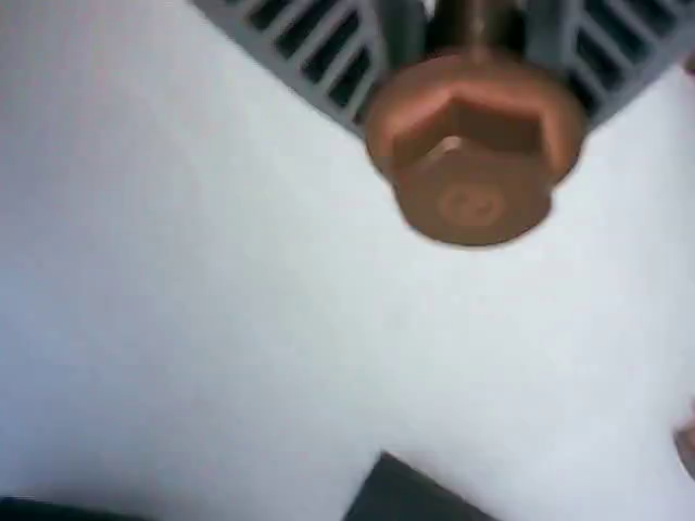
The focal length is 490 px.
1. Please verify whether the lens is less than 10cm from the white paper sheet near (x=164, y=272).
No
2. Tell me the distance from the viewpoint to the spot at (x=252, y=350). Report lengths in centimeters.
25.7cm
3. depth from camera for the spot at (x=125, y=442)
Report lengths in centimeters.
26.1cm
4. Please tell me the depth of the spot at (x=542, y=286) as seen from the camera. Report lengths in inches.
10.0in
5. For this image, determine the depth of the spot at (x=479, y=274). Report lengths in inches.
10.0in
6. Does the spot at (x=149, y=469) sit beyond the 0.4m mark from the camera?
No
